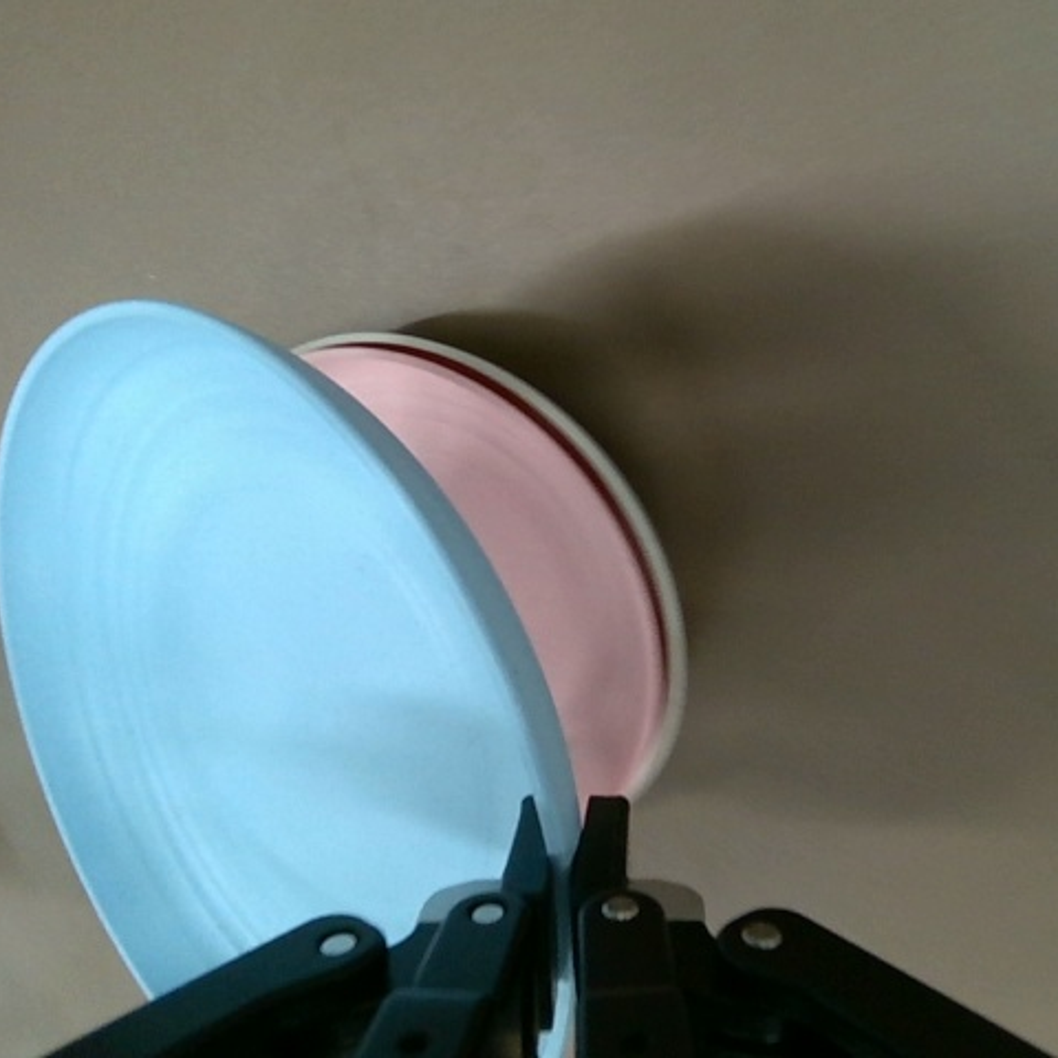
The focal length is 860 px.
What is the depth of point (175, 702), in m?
0.230
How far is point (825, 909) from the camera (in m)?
0.312
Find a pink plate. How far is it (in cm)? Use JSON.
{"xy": [565, 534], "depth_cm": 26.5}
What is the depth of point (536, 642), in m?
0.286
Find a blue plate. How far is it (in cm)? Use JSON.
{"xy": [289, 721], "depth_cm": 21.4}
